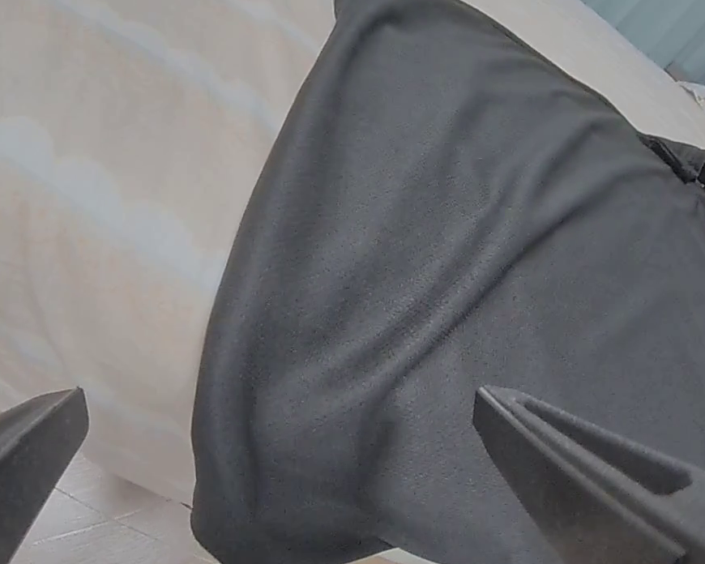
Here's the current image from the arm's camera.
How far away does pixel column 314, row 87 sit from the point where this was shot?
Close to 18.4 cm.
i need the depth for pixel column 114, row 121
It's 12.8 cm away.
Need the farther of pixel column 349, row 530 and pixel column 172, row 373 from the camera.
Pixel column 349, row 530 sits farther back.
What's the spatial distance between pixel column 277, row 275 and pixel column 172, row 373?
Estimated: 4.8 cm.
